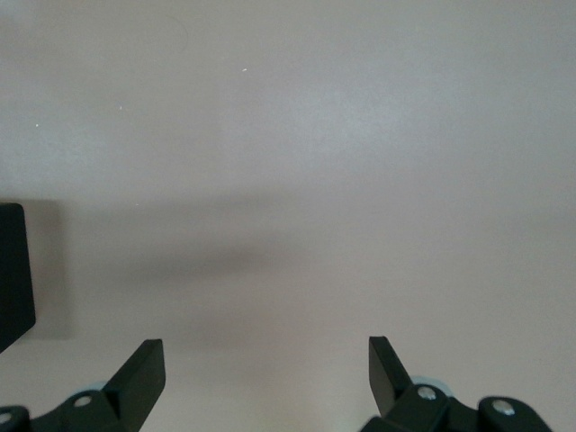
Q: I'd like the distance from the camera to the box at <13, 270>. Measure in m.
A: Approximately 0.537 metres.
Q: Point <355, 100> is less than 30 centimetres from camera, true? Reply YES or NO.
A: NO
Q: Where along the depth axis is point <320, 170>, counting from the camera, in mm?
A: Roughly 564 millimetres from the viewpoint.
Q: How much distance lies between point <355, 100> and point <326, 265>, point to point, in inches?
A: approx 10.8 inches
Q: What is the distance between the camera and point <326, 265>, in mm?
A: About 592 millimetres from the camera.
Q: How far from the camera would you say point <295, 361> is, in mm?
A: It's 624 millimetres away.
